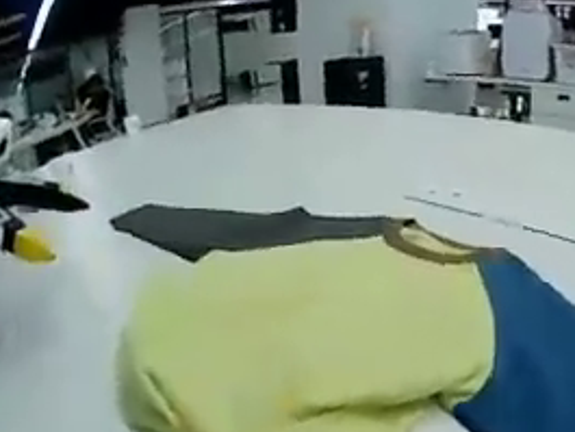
Query: What distance is pixel (92, 116) from the camera at, in meters?
Result: 5.16
Query: i need the depth for pixel (495, 354)
Measure in meters.
Result: 0.26
Query: Give me the direct distance from the thin pale strip at (510, 222) to pixel (374, 18). Measure in meters.
Result: 2.71
Query: Which one's nearer, pixel (209, 42) or the thin pale strip at (510, 222)?
Result: thin pale strip at (510, 222)
Query: Would you say pixel (374, 18) sits under 4 m away from the camera?
Result: yes
Query: Find the distance between pixel (116, 20) and pixel (495, 354). Measure in meters.
Result: 6.82
Query: Estimate how far from the lens pixel (116, 20) is. Measure in meters.
Result: 5.82
